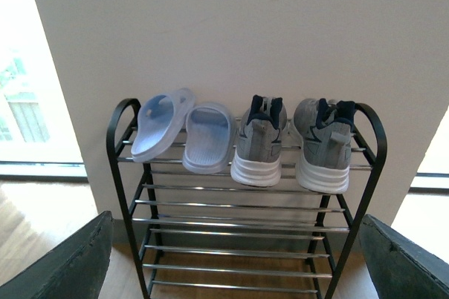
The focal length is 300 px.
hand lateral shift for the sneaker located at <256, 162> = 0.06 m right
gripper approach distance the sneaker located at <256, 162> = 0.32 m
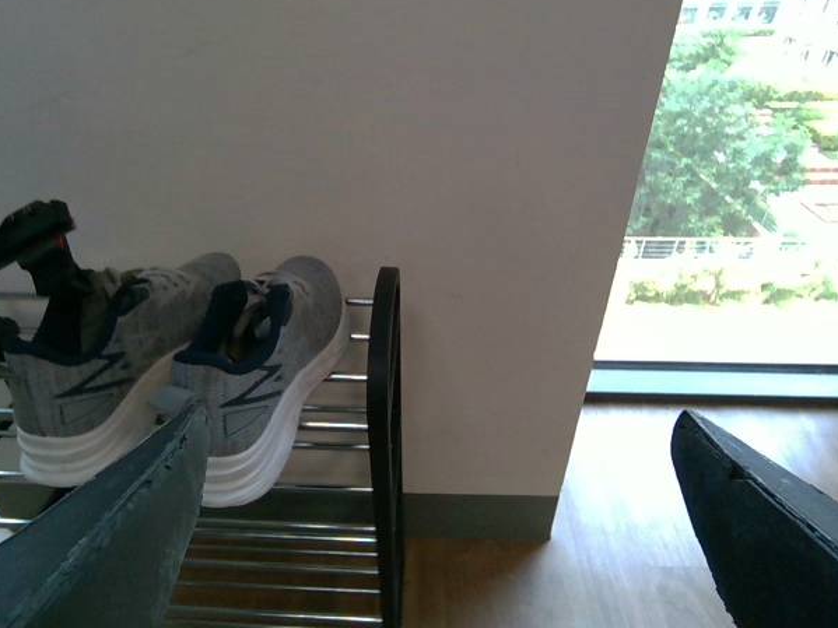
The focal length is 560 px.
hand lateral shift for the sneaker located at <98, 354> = 0.21 m left
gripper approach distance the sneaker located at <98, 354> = 0.23 m
